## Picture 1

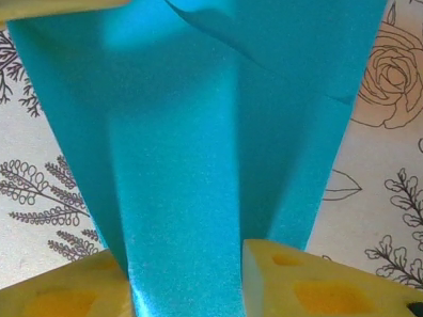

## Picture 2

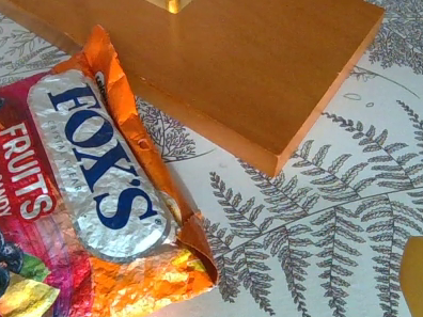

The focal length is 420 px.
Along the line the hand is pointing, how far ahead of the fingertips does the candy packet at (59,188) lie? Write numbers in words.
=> five centimetres
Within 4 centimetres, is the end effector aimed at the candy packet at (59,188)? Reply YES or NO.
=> NO
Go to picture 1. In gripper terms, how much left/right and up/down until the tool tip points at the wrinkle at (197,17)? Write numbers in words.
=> right zero centimetres, up five centimetres
